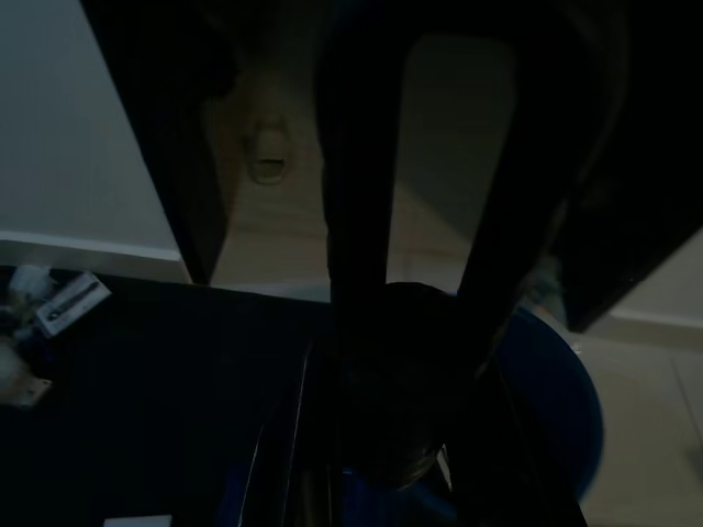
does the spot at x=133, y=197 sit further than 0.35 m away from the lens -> Yes
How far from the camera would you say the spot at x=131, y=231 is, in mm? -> 748 mm
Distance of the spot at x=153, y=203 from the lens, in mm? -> 683 mm
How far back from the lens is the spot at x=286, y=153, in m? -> 1.023 m
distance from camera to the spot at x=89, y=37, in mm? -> 465 mm
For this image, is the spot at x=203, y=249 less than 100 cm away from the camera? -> Yes
